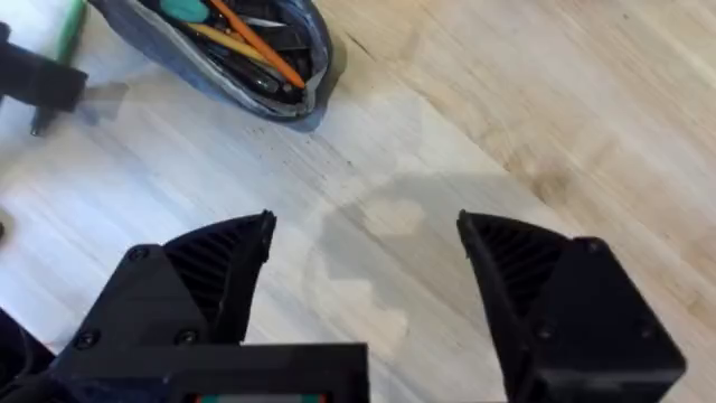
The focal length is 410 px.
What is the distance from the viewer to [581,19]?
0.384m

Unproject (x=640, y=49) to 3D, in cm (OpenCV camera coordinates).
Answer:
(26.0, -13.7, 38.2)

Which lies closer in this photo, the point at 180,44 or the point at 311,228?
the point at 180,44

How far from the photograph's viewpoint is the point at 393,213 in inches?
15.90

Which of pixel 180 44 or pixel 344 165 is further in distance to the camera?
pixel 344 165

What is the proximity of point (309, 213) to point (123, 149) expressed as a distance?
202 millimetres

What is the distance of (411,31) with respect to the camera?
0.394 meters

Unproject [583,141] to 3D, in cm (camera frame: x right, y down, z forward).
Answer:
(21.0, -5.2, 38.9)

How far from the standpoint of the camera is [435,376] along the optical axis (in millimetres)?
410

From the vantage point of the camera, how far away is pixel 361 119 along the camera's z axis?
0.401 metres

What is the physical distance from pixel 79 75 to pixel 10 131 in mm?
142

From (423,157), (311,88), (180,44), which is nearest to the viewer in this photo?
(180,44)

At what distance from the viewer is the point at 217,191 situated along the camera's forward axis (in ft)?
1.356

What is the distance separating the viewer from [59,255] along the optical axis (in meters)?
0.427

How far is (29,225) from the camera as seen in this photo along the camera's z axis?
428 mm

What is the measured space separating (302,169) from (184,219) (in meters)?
0.133

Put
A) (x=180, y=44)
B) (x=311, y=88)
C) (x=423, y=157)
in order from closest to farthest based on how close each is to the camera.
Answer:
(x=180, y=44) < (x=311, y=88) < (x=423, y=157)

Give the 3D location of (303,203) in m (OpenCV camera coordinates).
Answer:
(-0.059, 0.007, 0.409)

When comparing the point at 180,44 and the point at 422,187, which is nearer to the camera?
the point at 180,44

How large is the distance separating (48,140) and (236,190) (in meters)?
0.205

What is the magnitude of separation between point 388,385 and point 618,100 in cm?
35.6

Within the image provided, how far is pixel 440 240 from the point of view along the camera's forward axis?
403mm

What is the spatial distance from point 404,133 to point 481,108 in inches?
3.06
